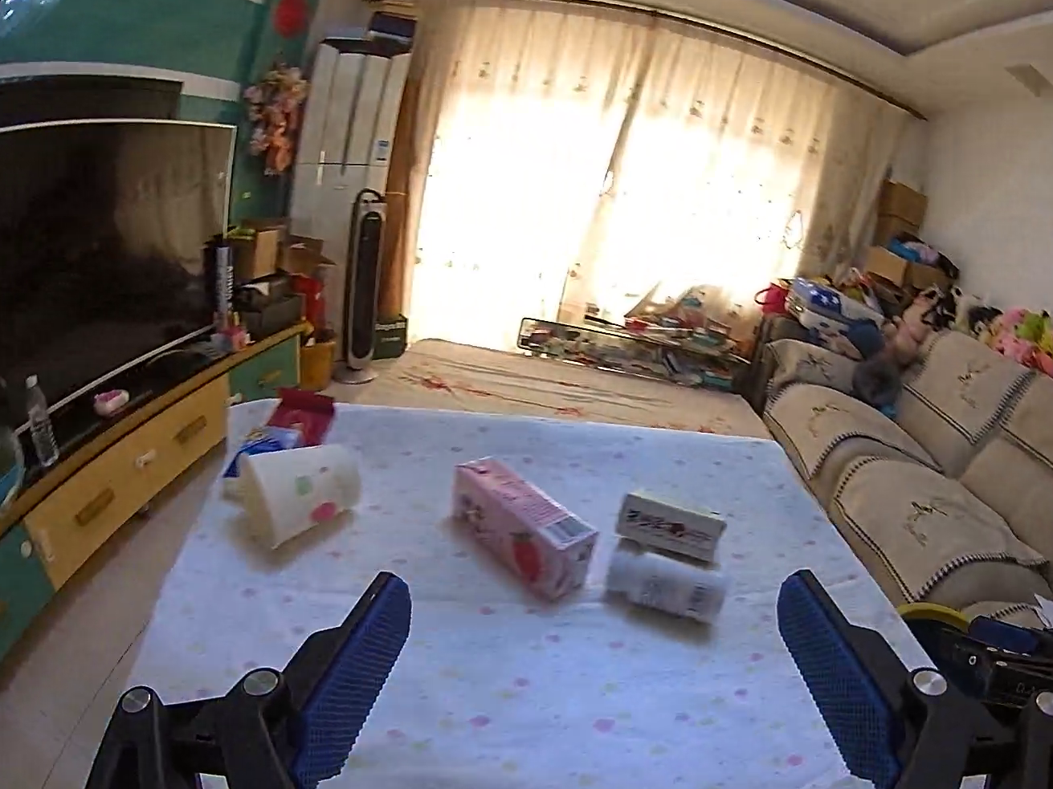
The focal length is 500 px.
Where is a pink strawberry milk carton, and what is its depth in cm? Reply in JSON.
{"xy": [525, 530], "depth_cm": 32.9}
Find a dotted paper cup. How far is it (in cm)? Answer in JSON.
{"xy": [296, 491], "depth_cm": 30.1}
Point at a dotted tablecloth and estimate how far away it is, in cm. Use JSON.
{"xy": [561, 724], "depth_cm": 24.6}
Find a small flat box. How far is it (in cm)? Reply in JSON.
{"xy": [671, 526], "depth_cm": 33.0}
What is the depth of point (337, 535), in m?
0.34
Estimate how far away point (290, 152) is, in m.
1.75
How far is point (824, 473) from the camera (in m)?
1.62
